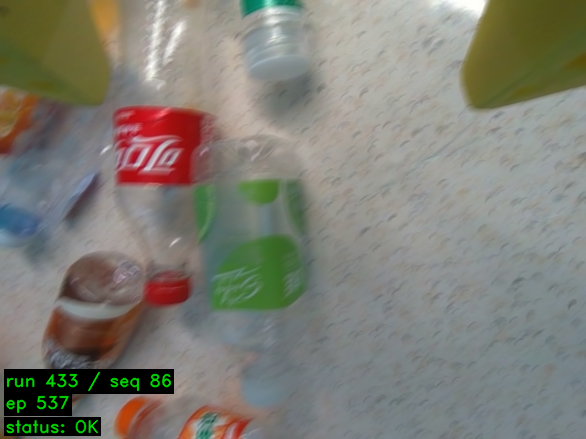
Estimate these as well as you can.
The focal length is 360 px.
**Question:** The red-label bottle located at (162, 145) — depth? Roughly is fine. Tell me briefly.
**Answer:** Approximately 0.21m.

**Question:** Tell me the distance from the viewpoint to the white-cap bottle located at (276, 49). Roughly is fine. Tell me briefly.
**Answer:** 0.19m from the camera.

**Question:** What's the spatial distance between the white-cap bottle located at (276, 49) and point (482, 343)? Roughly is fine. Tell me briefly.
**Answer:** About 0.21m apart.

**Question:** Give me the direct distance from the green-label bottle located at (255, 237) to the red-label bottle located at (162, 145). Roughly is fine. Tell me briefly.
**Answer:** The distance is about 0.08m.

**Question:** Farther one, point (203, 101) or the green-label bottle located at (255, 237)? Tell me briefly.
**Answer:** I think point (203, 101).

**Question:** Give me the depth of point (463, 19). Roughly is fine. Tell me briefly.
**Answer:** About 0.20m from the camera.

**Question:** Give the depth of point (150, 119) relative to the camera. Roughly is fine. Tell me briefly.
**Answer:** 0.21m, roughly.

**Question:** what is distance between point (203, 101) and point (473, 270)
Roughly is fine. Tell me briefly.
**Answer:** Roughly 0.20m.

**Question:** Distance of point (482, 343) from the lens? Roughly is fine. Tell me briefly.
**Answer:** Maybe 0.21m.

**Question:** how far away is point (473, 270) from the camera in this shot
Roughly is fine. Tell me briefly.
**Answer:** Point (473, 270) sits about 0.21m away.

